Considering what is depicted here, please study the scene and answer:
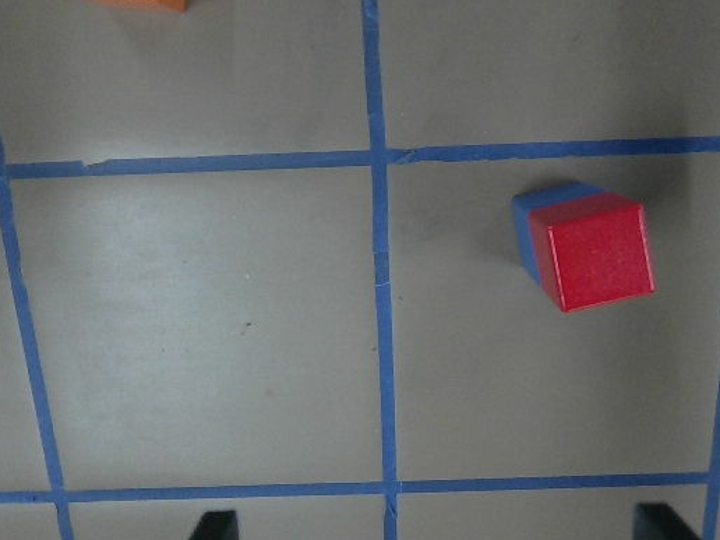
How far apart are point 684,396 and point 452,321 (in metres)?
0.174

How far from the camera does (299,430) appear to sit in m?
0.464

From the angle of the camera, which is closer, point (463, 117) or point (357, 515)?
point (463, 117)

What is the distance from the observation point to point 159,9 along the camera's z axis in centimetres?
38.1

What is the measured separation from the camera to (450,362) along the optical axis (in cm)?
44.8

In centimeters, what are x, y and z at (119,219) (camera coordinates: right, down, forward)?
(-15.8, -3.3, 43.3)

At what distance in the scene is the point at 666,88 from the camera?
0.399 m

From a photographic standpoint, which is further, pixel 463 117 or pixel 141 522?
pixel 141 522

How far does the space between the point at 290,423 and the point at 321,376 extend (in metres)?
0.043

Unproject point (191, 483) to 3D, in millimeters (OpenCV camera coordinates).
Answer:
(-123, 157, 478)

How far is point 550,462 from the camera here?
46.3 centimetres

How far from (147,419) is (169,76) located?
23.6 centimetres

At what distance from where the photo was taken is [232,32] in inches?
15.85

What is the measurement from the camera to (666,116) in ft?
1.323

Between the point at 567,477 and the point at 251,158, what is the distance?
31.6 cm

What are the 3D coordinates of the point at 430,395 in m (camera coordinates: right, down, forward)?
(0.050, 0.089, 0.454)

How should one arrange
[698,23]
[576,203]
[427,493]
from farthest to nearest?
[427,493], [698,23], [576,203]

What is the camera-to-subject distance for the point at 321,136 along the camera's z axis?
41.5cm

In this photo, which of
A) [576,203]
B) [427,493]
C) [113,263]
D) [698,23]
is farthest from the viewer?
[427,493]

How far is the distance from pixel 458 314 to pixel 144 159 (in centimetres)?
22.9

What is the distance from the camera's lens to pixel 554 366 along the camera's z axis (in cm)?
44.5

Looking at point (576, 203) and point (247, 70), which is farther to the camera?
point (247, 70)

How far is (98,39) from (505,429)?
37.0 cm
